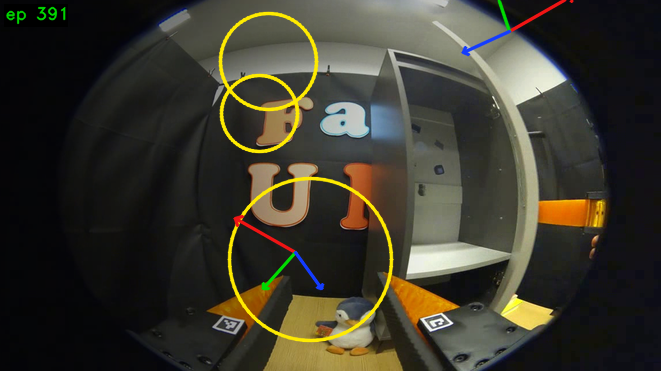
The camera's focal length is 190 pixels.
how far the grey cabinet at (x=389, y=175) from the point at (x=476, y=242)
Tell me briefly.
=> approx 42.3 centimeters
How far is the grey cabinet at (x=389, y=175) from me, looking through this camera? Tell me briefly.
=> About 42.7 centimeters.
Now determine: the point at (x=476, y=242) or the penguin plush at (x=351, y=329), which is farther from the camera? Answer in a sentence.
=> The point at (x=476, y=242) is further.
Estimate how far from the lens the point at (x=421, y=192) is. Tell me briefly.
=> About 58.8 centimeters.
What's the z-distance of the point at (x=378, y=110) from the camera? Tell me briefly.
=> Close to 54.8 centimeters.
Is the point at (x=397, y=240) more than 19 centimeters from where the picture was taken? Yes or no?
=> Yes
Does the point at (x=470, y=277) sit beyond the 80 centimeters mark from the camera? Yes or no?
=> No
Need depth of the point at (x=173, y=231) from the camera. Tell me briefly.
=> Maybe 54.6 centimeters.
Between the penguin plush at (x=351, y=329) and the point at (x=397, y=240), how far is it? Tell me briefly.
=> 29.4 centimeters or so.
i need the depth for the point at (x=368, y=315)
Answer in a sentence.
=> The depth is 31.9 centimeters.
